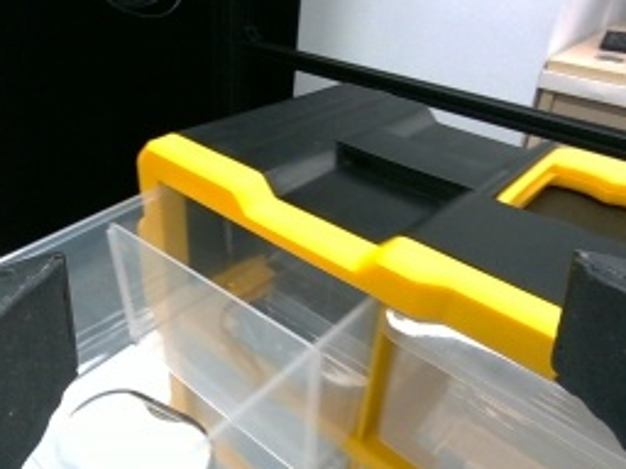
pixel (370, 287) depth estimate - 17.6 centimetres
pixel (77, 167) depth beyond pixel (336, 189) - 115.6 centimetres
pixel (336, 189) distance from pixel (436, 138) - 8.0 centimetres
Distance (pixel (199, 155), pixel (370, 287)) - 9.7 centimetres
